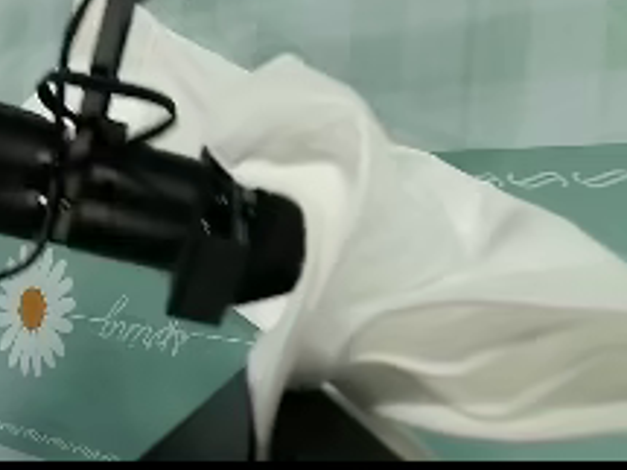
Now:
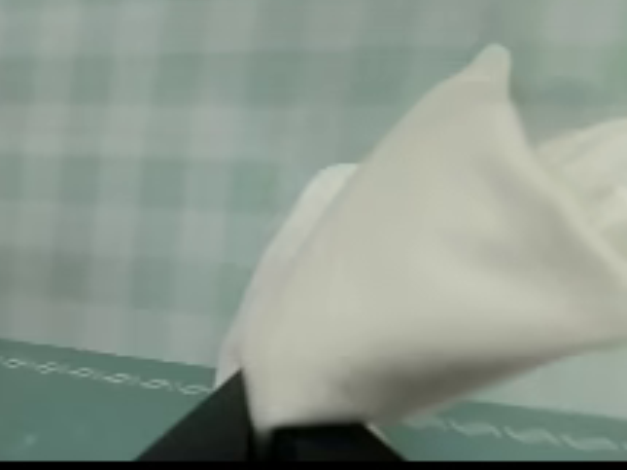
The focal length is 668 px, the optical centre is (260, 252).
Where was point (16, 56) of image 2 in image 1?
out of view
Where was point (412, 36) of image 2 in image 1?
out of view
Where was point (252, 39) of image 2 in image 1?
out of view
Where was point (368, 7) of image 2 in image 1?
out of view
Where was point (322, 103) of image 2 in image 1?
out of view
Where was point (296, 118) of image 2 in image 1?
out of view
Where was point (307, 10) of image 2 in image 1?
out of view
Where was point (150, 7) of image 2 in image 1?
out of view
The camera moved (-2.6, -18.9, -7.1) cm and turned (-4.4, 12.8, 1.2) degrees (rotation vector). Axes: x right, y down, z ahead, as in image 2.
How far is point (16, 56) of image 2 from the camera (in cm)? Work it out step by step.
Match in image 1: out of view, so can't triangulate
Depth by eye ≈ 56.5 cm
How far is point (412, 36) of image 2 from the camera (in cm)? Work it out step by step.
Match in image 1: out of view, so can't triangulate
Depth by eye ≈ 43.9 cm
